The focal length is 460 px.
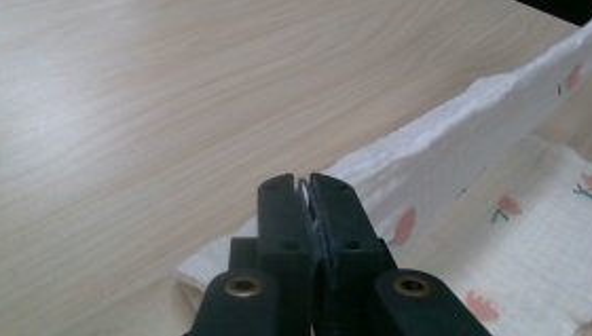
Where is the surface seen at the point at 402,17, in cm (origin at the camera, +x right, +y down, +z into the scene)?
(10.5, -15.0, 47.5)

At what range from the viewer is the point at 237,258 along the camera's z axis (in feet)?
0.279

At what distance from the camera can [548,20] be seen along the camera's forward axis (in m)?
0.543

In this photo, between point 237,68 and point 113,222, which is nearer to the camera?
point 113,222

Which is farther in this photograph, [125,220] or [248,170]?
[248,170]

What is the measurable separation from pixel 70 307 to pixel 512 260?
224 mm

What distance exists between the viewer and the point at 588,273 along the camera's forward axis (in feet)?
0.853

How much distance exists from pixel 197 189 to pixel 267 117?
0.083m

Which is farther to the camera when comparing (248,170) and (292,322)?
(248,170)

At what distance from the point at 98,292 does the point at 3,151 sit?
0.113 meters

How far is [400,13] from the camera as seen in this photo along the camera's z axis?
1.584 feet

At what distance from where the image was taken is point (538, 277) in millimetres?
251

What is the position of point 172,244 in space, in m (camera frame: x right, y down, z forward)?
(-0.062, 0.038, 0.222)

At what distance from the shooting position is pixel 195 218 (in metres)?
0.237

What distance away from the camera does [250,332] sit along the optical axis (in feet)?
0.194

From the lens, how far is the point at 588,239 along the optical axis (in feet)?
0.922

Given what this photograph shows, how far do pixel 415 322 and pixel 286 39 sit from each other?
364 mm
